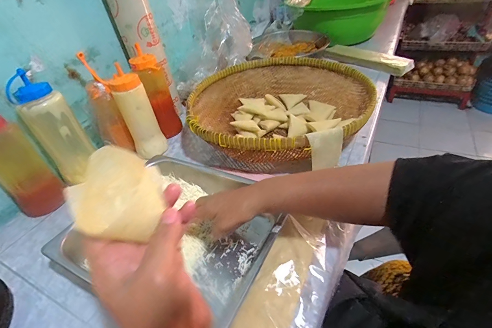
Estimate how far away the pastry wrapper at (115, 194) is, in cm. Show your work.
Edge pixels: (64, 194), (163, 194)
True size ≈ 7.7 cm
Size in pixels = 163 - 64 = 99 px
Focal length ≈ 280 px
Depth = focal length × true size / size in pixels = 280 × 7.7 / 99 = 21.8 cm
